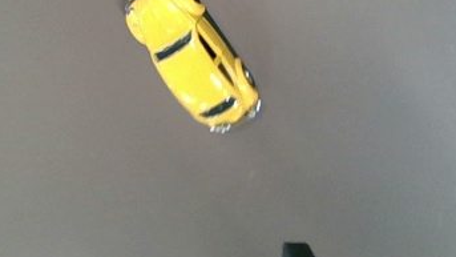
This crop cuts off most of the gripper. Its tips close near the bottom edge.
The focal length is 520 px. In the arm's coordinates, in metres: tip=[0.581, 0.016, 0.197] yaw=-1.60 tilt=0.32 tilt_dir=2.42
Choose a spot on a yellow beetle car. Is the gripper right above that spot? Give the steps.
Yellow beetle car: at (198, 64)
Spot straight below the gripper: (205, 69)
Offset right in the image: about -0.004 m
Offset up in the image: about 0.003 m
Image right, in the arm's axes = (cos(yaw), sin(yaw)) = (cos(-1.60), sin(-1.60)) = (-0.029, -1.000)
Image up, in the arm's axes = (-sin(yaw), cos(yaw)) = (1.000, -0.029)
Move = offset right * image right + offset up * image up = -0.004 * (-0.029, -1.000) + 0.003 * (1.000, -0.029) = (0.003, 0.004) m
New position = tip + move = (0.581, 0.016) + (0.003, 0.004) = (0.584, 0.020) m
Length of the move = sqrt(0.003^2 + 0.004^2) = 0.005 m
Lined up (within 0.02 m)? 0.005 < 0.02, so yes
